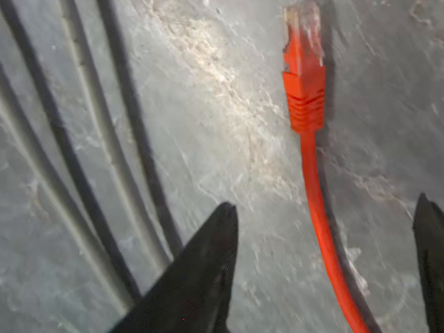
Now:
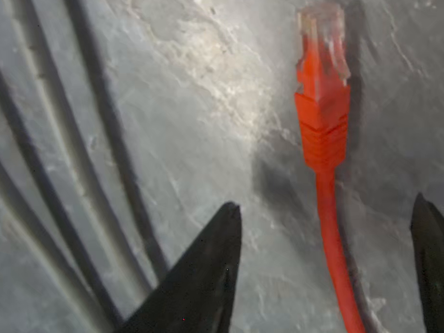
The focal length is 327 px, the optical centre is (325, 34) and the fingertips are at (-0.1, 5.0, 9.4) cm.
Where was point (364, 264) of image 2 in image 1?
[342, 218]
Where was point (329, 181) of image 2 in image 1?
[311, 144]
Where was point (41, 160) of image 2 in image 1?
[71, 140]
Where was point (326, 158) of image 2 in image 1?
[307, 123]
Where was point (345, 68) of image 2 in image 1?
[321, 51]
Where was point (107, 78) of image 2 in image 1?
[131, 68]
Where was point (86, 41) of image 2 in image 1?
[114, 38]
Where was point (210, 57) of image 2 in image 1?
[215, 48]
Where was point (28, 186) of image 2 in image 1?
[59, 163]
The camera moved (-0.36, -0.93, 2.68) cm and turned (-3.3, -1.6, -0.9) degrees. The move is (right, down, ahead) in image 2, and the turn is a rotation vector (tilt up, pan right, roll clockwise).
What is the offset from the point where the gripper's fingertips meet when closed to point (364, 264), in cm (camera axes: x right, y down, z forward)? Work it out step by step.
Match in image 1: (342, 218)
Lens distortion: small
Without the rotation = (342, 218) rotated by (3.3, 1.6, 0.9) degrees = (348, 195)
Shift in y = 195 − 264 = -69 px
Pixels from centre = 195 − 34 = 161 px
Depth = (focal length × move down − pixels from centre × move ahead) ÷ shift = (327 × (-0.93) − 161 × 2.68) ÷ (-69) = (-304.11 − 431.48) ÷ (-69) = -735.59 ÷ (-69) = 10.7 cm
Right of the camera ≈ 1.3 cm
Down from the camera ≈ 7.0 cm
Offset = (right, down, depth) − fingertips = (1.3, 7.0, 10.7) − (-0.1, 5.0, 9.4) = (1.4, 2.0, 1.3) cm
Between the fingers? no
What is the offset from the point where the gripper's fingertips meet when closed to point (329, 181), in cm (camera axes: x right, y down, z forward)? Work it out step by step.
Match in image 1: (311, 144)
Lens distortion: small
Without the rotation = (311, 144) rotated by (3.3, 1.6, 0.9) degrees = (319, 123)
Shift in y = 123 − 181 = -58 px
Pixels from centre = 123 − 34 = 89 px
Depth = (focal length × move down − pixels from centre × move ahead) ÷ shift = (327 × (-0.93) − 89 × 2.68) ÷ (-58) = (-304.11 − 238.52) ÷ (-58) = -542.63 ÷ (-58) = 9.4 cm
Right of the camera ≈ 0.1 cm
Down from the camera ≈ 3.9 cm
Offset = (right, down, depth) − fingertips = (0.1, 3.9, 9.4) − (-0.1, 5.0, 9.4) = (0.2, -1.1, 0.0) cm
Between the fingers? maybe
